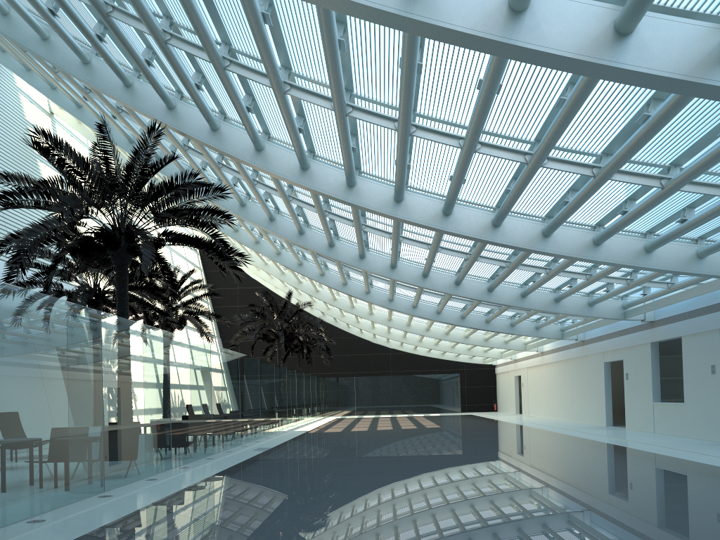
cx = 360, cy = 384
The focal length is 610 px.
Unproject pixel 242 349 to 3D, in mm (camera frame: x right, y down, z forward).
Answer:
(-8253, -2451, 42958)

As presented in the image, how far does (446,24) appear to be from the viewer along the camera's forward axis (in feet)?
18.1

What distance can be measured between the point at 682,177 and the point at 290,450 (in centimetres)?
1080

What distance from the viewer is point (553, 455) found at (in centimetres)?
1265

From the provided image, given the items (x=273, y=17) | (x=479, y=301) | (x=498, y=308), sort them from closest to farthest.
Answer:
(x=273, y=17) < (x=479, y=301) < (x=498, y=308)

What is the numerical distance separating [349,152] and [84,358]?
5.28 metres

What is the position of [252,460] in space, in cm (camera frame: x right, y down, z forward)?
(-238, 168, 1354)

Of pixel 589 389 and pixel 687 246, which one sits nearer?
pixel 687 246

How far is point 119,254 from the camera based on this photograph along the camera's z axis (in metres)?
12.3

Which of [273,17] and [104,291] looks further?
[104,291]

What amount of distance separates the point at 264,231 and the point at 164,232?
8.04 m

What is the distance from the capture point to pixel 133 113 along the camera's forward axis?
1410 cm

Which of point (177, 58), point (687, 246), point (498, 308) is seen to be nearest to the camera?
point (177, 58)

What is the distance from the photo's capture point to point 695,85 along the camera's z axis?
5457mm

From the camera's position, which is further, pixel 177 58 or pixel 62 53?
pixel 62 53

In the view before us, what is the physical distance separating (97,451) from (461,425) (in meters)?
19.4

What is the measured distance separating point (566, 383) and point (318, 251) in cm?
1358

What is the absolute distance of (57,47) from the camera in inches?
472

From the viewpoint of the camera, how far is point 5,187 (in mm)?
19624

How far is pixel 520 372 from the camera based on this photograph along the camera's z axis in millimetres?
34667

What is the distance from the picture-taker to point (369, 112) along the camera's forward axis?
28.8 ft

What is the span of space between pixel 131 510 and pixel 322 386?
33575 millimetres

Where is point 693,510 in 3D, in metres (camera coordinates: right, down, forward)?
(3.62, 1.37, 6.65)
